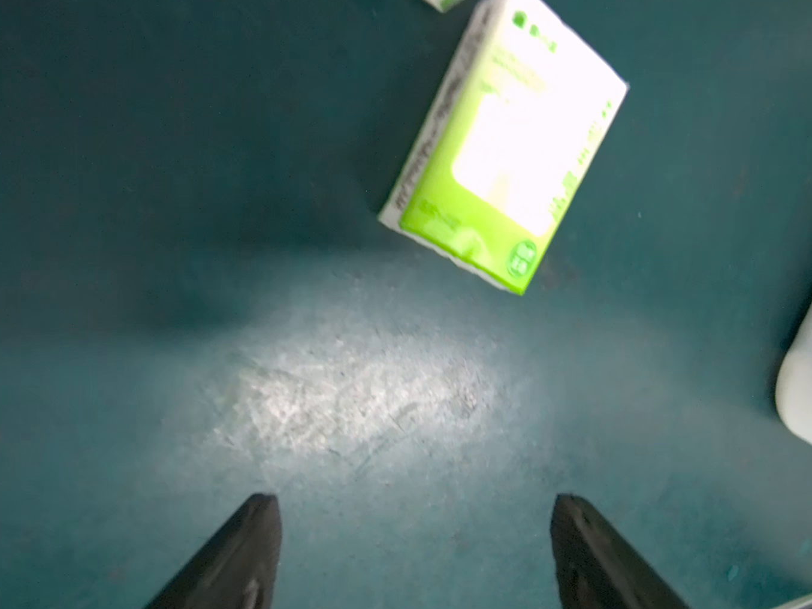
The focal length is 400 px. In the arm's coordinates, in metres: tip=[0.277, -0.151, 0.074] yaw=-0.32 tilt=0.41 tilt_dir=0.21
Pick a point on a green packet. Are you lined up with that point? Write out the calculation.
Green packet: pixel (508, 138)
Going straight down, the gripper lands at: (360, 393)
Offset right in the picture ≈ 0.042 m
Offset up in the picture ≈ 0.084 m
Picture right, in the arm's axes = (cos(yaw), sin(yaw)) = (cos(-0.32), sin(-0.32)) = (0.949, -0.315)
Picture up, in the arm's axes = (-sin(yaw), cos(yaw)) = (0.315, 0.949)
Move = offset right × picture right + offset up × picture up = 0.042 × (0.949, -0.315) + 0.084 × (0.315, 0.949) = (0.066, 0.066) m
New position = tip + move = (0.277, -0.151) + (0.066, 0.066) = (0.343, -0.085) m
Length of the move = √(0.066² + 0.066²) = 0.093 m
Lined up (within 0.02 m)? 0.093 ≥ 0.02, so no
